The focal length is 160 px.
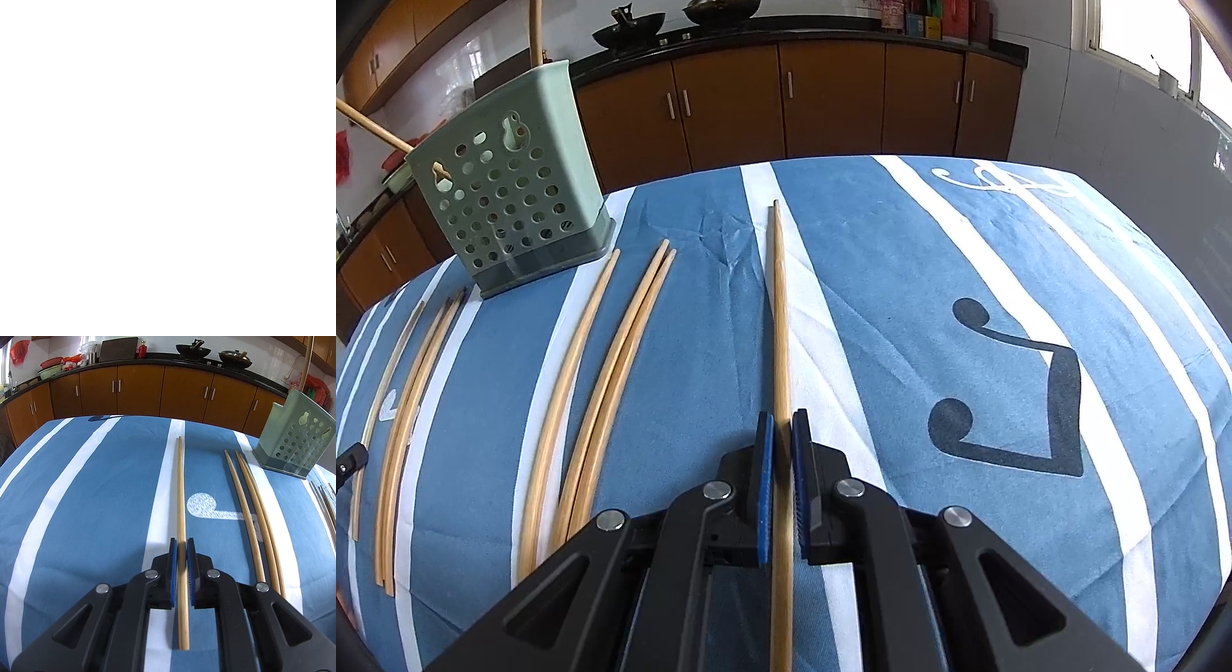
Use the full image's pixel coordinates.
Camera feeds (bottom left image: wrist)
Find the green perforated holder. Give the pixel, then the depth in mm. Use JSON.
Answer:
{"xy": [295, 447], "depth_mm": 178}

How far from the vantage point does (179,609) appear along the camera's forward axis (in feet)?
0.312

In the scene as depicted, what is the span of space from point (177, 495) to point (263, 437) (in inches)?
7.35

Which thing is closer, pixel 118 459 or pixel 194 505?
pixel 194 505

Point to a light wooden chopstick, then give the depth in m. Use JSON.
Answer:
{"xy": [181, 495], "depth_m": 0.159}

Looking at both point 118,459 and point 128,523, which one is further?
point 118,459

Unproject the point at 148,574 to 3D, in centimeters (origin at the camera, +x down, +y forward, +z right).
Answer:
(3.5, 7.4, -1.0)

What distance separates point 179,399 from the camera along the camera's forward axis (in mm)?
1063

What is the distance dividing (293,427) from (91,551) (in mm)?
287

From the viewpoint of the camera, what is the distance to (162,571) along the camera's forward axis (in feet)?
0.260

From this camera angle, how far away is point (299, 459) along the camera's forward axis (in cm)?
19.3

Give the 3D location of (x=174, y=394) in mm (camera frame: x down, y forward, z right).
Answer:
(-858, 1028, 34)

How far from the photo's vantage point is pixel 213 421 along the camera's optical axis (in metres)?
1.181

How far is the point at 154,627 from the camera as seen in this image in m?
0.086

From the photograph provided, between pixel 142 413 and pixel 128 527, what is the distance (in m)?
1.325

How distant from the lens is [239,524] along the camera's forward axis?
14.7 centimetres

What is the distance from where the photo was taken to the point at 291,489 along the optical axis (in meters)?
0.197

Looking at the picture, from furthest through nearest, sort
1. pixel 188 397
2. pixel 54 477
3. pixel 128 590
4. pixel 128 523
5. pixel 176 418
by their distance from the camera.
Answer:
pixel 176 418, pixel 188 397, pixel 54 477, pixel 128 523, pixel 128 590

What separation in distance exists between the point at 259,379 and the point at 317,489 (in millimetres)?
1781
